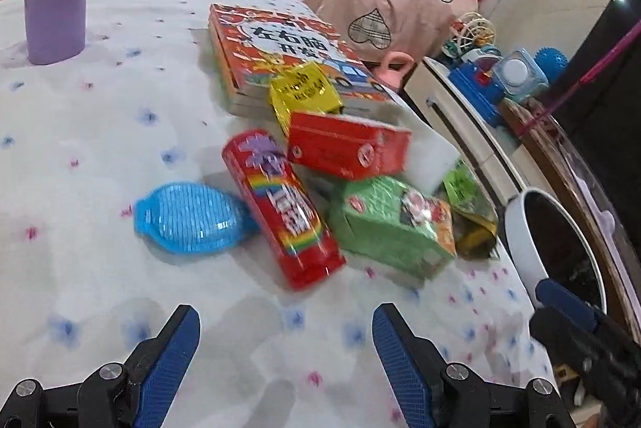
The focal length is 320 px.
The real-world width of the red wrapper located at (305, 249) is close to 29 millimeters.
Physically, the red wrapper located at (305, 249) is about 89 millimeters in length.
